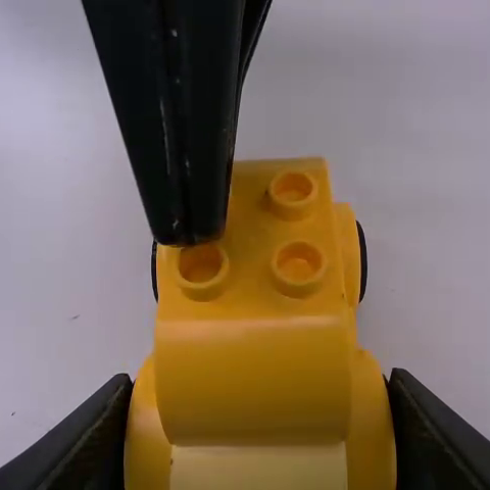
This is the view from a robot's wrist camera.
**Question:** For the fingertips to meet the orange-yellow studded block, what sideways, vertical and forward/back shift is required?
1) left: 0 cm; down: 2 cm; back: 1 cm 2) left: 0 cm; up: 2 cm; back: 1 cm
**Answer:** 2

